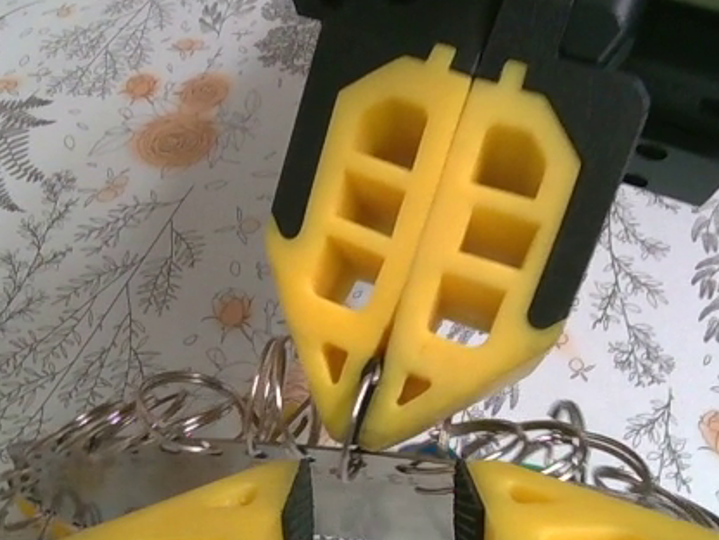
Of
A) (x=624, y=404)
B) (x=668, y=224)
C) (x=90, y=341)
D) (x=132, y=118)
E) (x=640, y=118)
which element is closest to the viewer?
(x=640, y=118)

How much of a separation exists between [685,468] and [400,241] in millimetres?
189

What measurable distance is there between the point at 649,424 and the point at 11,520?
23.2 centimetres

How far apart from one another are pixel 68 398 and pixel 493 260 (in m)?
0.21

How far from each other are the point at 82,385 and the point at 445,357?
0.684 feet

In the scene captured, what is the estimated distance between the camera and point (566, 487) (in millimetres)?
81

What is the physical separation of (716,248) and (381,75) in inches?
9.96

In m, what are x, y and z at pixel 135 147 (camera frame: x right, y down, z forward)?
(-0.119, -0.065, 0.356)

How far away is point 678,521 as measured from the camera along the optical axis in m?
0.07

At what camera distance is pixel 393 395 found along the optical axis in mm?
108

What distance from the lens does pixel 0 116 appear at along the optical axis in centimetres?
37.7

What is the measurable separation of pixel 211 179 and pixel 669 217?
0.22 m

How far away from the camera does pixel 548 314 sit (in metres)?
0.10

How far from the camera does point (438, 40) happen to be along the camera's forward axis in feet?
0.34

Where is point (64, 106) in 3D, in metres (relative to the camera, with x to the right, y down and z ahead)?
(-0.167, -0.093, 0.381)

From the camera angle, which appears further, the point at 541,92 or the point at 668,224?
the point at 668,224

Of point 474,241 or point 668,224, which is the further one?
point 668,224

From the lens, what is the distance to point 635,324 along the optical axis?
10.93 inches

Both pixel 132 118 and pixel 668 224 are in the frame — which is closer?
pixel 668 224

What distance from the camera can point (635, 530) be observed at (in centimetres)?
7.1

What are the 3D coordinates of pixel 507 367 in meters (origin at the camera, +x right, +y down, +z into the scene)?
(0.023, 0.015, 0.103)

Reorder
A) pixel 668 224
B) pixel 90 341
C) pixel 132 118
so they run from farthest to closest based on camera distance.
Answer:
pixel 132 118 > pixel 668 224 > pixel 90 341

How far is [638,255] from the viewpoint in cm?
30.0
